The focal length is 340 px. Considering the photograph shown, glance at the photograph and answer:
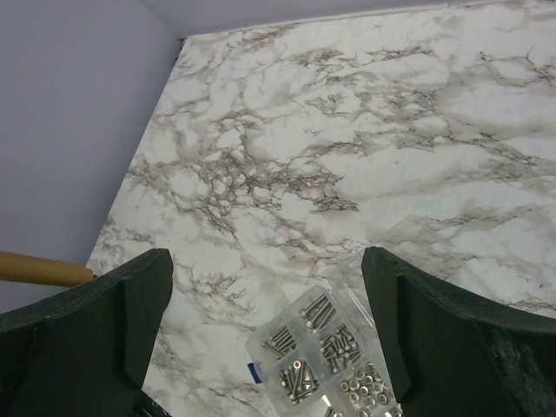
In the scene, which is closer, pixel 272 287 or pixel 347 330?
pixel 347 330

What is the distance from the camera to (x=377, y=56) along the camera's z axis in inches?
20.83

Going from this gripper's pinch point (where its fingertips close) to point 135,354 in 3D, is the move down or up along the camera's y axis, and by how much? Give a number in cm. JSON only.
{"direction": "down", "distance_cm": 2.8}

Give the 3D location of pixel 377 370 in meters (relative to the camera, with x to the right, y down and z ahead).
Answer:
(0.111, 0.184, 0.389)

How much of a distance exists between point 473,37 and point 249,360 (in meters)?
0.541

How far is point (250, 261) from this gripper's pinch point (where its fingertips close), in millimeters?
384

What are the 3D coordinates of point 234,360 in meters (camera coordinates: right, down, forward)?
(-0.065, 0.215, 0.488)

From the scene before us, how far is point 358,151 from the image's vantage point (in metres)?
0.493

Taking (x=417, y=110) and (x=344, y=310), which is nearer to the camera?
(x=344, y=310)

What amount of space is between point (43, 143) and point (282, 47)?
1.655 ft

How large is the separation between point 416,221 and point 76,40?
726 millimetres

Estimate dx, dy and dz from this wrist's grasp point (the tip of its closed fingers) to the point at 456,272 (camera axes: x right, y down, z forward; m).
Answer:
(0.206, 0.051, 0.235)

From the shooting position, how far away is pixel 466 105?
1.431ft

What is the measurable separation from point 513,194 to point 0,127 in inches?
31.95

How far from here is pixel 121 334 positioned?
0.102m

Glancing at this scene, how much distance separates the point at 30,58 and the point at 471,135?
2.471ft

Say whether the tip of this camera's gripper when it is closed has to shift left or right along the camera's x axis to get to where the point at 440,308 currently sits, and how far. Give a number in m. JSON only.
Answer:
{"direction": "right", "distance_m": 0.044}

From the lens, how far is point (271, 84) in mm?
624

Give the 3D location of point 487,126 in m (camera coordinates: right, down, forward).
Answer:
(0.255, -0.103, 0.415)

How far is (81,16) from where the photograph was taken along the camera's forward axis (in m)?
0.676

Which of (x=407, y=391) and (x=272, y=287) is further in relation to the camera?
(x=272, y=287)

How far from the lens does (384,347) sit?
122mm

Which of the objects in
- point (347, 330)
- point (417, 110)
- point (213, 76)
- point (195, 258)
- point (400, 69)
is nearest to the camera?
point (347, 330)

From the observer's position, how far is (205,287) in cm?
55.4

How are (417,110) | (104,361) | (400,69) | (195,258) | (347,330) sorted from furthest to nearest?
(195,258) → (400,69) → (417,110) → (347,330) → (104,361)

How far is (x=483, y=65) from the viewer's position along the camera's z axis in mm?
442

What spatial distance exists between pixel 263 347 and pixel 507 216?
34.2 centimetres
